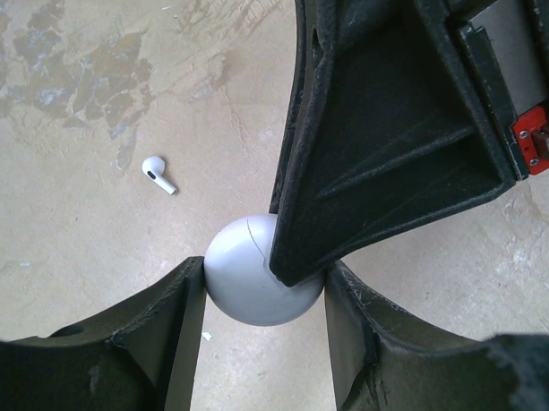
Which has more distance from the camera: the spot at (244, 237) or the spot at (209, 230)?
[A] the spot at (244, 237)
[B] the spot at (209, 230)

[B] the spot at (209, 230)

how far is the spot at (261, 307) from the spot at (244, 237) in real life
[A] 2.7 centimetres
[B] 5.8 centimetres

[A] 2.7 centimetres

Give the 3D distance separating the spot at (308, 139) and the spot at (186, 276).
[A] 12.3 centimetres
[B] 50.8 centimetres
[C] 6.0 centimetres
[D] 25.0 centimetres

[C] 6.0 centimetres

How far does the camera sit from the spot at (261, 307)?
[A] 3.0 centimetres
[B] 6.2 centimetres
[C] 12.9 centimetres

[C] 12.9 centimetres

I need to know which is nearer the camera, the spot at (491, 318) or the spot at (475, 27).
[A] the spot at (491, 318)
[B] the spot at (475, 27)

[B] the spot at (475, 27)

Of the spot at (308, 139) and the spot at (186, 276), which lies nearer to the camera?
[A] the spot at (308, 139)
[B] the spot at (186, 276)

[A] the spot at (308, 139)

how far away is the spot at (491, 318) from the spot at (475, 27)
[A] 29.4 centimetres
[B] 41.2 centimetres
[C] 21.0 centimetres

[C] 21.0 centimetres

